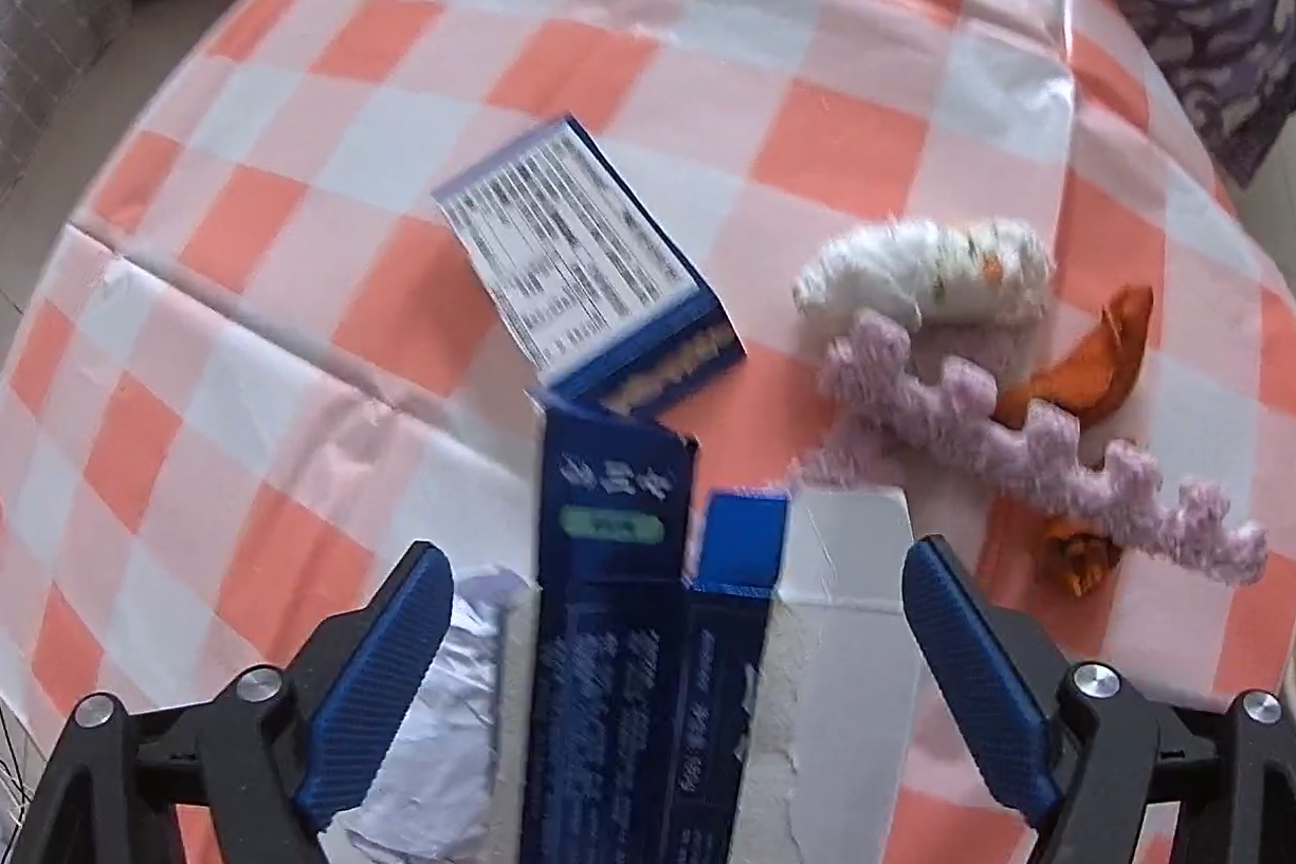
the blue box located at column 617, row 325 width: 5.5 centimeters
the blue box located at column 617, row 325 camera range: 18.8 centimeters
